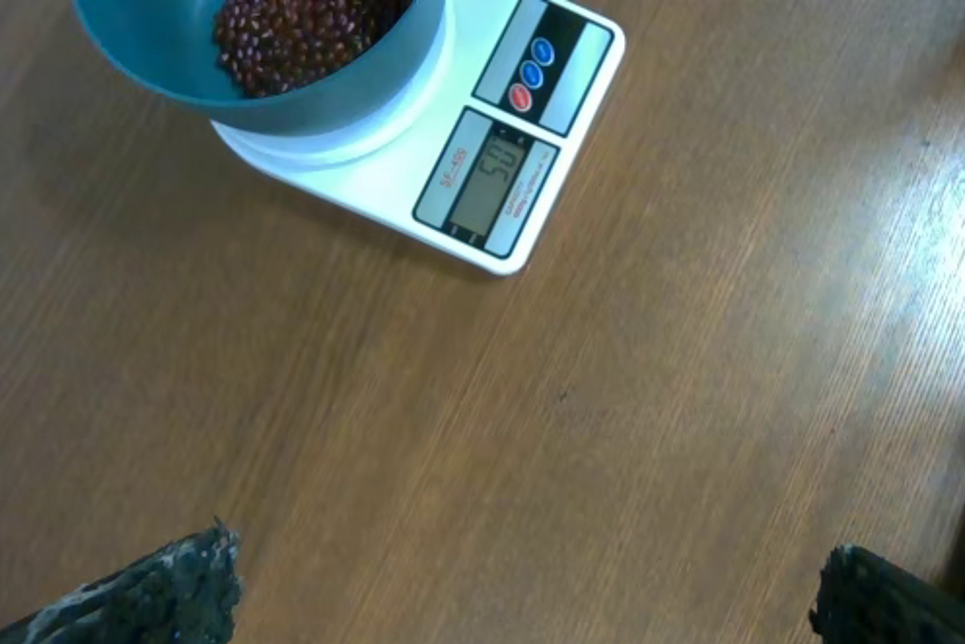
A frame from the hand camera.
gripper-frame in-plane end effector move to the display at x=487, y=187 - Left by 2.6 centimeters and up by 0.4 centimeters
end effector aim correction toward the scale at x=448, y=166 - Left by 4.7 centimeters and up by 1.4 centimeters
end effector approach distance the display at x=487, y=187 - 26.3 centimeters
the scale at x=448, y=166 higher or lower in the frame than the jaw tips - Higher
